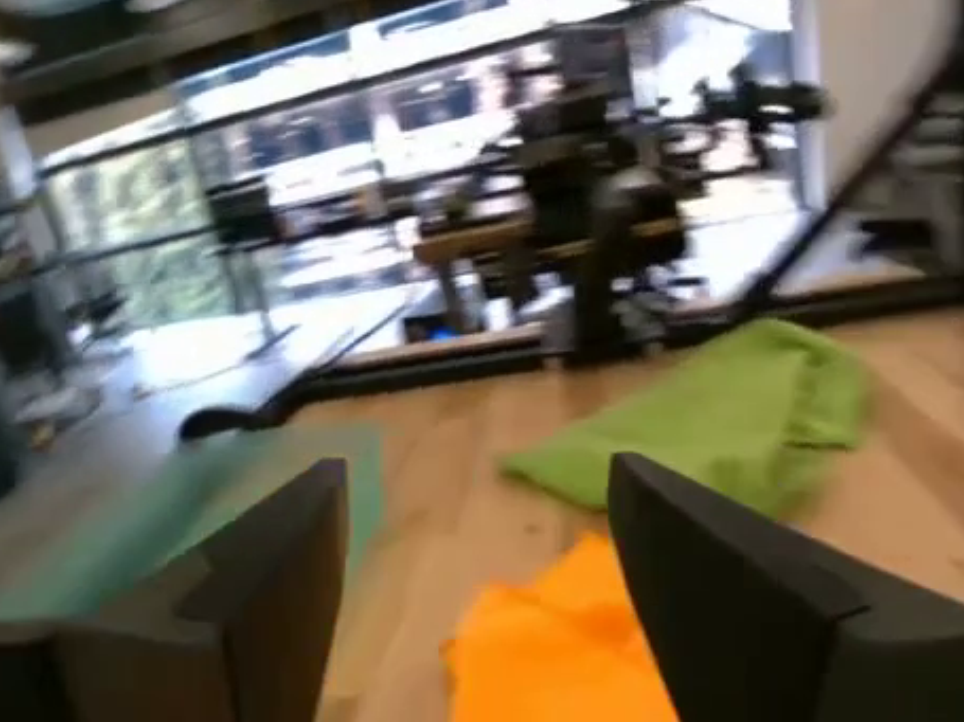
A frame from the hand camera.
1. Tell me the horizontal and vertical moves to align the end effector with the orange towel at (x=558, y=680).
right 57 mm, down 187 mm
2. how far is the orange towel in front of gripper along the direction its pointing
149 mm
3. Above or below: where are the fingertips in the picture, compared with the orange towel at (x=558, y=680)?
above
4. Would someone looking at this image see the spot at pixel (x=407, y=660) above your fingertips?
no
